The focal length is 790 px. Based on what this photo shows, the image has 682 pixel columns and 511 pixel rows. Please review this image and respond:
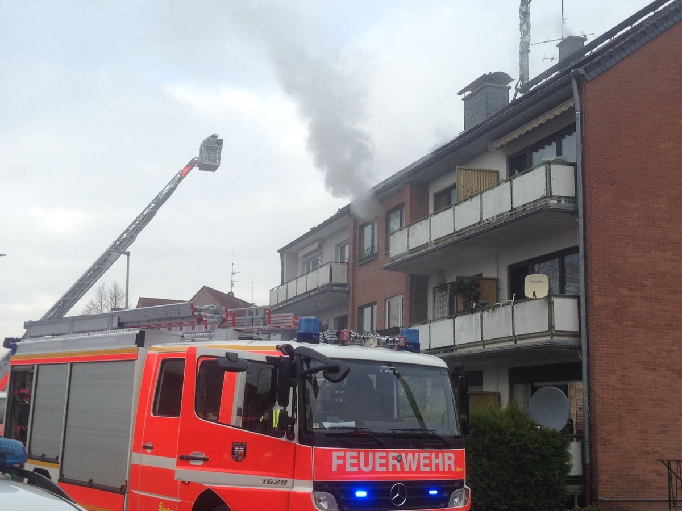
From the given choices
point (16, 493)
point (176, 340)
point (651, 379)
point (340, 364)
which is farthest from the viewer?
point (651, 379)

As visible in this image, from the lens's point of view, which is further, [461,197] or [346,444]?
[461,197]

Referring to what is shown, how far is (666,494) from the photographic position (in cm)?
1572

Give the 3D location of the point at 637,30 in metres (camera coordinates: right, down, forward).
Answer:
(6.59, -5.01, 17.61)

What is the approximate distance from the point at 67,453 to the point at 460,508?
4728 millimetres

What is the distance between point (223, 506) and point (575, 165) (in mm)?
12107

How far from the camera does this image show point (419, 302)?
23969 mm

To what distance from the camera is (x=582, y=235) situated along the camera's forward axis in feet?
53.9

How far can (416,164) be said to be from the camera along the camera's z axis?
23.2 meters

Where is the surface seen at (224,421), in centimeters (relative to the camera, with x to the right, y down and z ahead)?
(-107, 151, 723)

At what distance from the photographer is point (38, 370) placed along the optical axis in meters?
10.4

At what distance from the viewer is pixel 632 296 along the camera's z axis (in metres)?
16.4

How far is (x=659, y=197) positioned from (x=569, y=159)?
6.75ft

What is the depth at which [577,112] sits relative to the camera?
1673 centimetres

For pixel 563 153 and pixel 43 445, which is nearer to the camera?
pixel 43 445

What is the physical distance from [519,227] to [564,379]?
138 inches

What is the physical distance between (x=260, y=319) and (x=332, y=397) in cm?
367

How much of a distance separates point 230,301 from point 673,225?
4342 centimetres

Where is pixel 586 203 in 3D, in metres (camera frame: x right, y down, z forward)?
(5.11, -1.08, 16.50)

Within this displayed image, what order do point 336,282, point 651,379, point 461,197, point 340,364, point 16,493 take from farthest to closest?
point 336,282 → point 461,197 → point 651,379 → point 340,364 → point 16,493

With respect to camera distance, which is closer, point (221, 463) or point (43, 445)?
point (221, 463)

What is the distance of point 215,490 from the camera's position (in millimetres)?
7062

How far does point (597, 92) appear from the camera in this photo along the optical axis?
16969 millimetres
